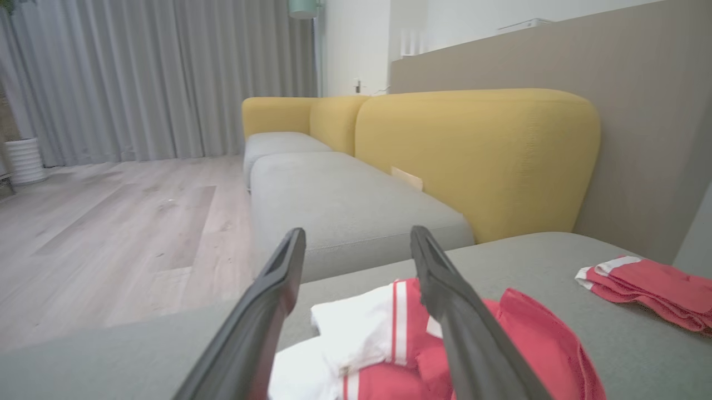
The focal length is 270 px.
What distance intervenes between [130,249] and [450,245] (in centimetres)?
138.6

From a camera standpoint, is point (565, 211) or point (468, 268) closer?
point (468, 268)

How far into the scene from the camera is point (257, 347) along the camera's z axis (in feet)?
0.206

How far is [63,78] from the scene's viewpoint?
100.59 inches

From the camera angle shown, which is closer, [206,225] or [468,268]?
[468,268]

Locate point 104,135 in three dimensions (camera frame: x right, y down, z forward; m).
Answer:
(-2.752, -0.841, 2.853)

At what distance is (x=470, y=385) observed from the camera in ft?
0.187

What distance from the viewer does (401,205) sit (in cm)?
76.7

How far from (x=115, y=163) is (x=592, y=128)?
157.95 inches

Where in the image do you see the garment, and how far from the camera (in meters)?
(356, 334), 0.250 meters

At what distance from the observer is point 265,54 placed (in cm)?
316.7

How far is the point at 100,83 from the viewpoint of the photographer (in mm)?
2702

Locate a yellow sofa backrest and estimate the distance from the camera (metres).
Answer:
(478,155), 0.761 metres

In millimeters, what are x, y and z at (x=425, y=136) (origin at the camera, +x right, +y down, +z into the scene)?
(249, -277, 985)

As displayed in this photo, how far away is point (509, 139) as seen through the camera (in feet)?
2.210

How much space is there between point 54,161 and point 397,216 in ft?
13.012

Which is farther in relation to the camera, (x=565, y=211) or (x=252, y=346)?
(x=565, y=211)

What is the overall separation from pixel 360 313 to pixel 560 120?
0.691 metres

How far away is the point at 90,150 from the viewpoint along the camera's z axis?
2.848 meters
